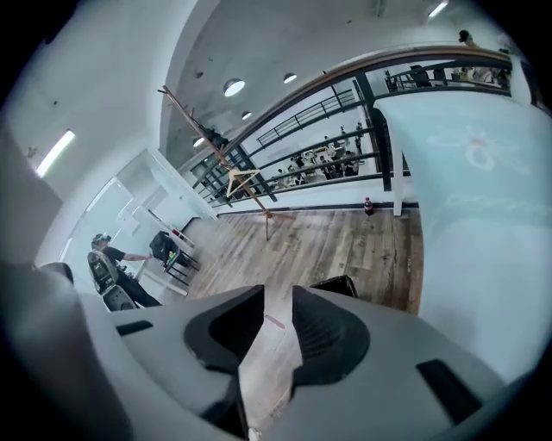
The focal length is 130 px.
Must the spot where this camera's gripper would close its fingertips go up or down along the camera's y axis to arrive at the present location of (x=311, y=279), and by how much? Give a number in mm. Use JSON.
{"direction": "down", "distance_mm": 337}

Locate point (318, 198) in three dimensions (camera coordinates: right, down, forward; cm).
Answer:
(41.1, -24.8, 127.6)

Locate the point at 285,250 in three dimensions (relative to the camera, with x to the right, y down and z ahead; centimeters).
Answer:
(6.3, 24.7, 116.2)

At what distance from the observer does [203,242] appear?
2.498m

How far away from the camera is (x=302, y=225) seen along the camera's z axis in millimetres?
1253

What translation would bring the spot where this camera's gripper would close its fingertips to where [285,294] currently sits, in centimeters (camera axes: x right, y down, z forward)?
(5.7, 45.9, 76.1)

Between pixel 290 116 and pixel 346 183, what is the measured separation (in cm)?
646.3

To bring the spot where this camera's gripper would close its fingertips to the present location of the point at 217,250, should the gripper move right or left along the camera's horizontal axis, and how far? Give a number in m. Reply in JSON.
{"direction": "left", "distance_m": 0.920}

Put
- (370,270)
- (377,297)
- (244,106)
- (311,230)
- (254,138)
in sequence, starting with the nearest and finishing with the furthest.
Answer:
(377,297), (370,270), (311,230), (244,106), (254,138)

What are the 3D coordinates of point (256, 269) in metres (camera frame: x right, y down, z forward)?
(-0.203, 0.439, 1.187)

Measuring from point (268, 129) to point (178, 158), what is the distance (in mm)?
4939

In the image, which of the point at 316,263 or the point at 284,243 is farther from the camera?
the point at 284,243

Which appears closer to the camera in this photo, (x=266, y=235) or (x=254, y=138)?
(x=266, y=235)

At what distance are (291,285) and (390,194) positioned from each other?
1024mm

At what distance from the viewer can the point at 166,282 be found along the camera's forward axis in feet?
4.474

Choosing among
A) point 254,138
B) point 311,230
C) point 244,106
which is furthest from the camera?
point 254,138

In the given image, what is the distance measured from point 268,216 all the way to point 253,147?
7253 mm

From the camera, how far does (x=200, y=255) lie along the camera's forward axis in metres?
2.140

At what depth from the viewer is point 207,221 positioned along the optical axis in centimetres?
340.2

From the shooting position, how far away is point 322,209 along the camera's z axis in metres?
1.240

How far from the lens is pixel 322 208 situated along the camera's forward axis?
1228 millimetres

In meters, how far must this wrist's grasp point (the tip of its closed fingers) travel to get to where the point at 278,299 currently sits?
0.907

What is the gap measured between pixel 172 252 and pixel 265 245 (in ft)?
5.025

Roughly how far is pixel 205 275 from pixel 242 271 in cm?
74.9

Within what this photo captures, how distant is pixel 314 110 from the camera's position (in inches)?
187.07

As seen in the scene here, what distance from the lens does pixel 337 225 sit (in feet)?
3.348
